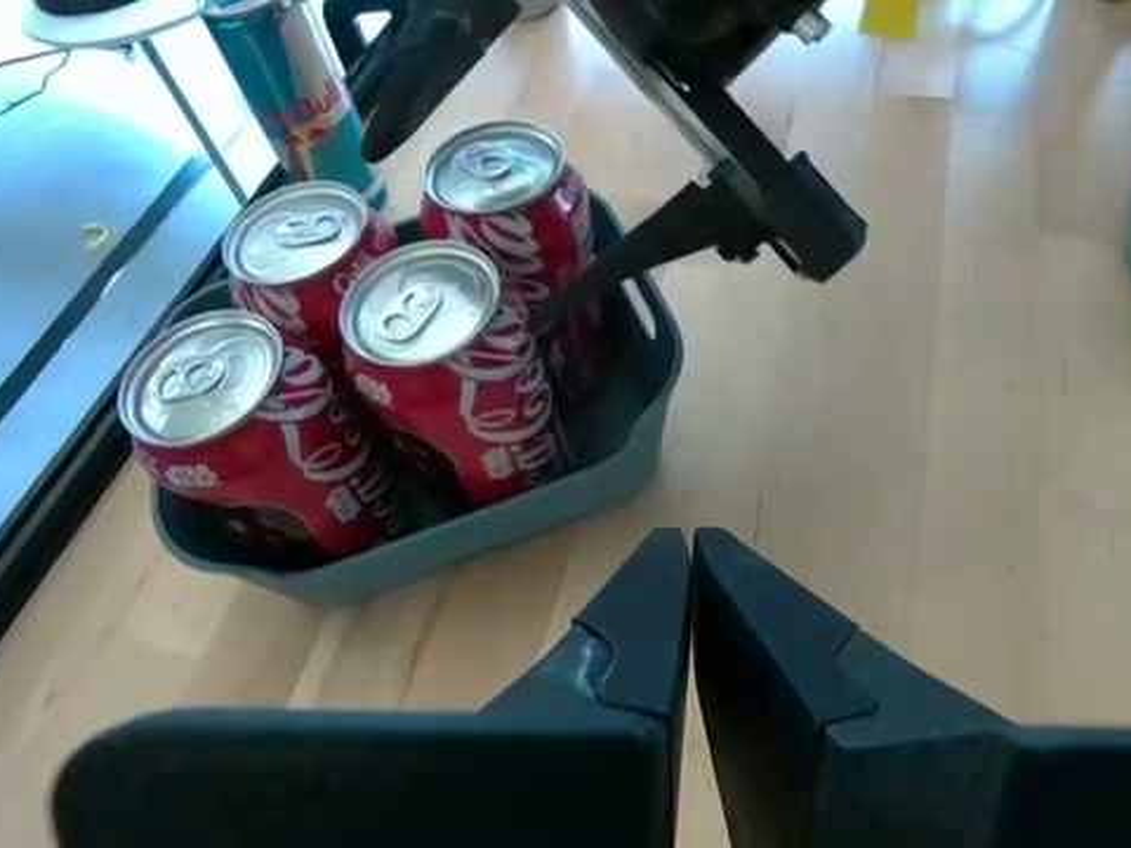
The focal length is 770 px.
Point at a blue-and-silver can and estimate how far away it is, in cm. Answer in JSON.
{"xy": [269, 34], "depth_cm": 37.1}
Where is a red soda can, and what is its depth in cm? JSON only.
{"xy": [307, 236], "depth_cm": 27.7}
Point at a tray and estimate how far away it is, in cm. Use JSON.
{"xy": [599, 436], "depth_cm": 35.9}
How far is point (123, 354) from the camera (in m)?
1.641
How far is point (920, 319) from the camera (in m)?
0.380
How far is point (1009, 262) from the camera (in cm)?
39.3
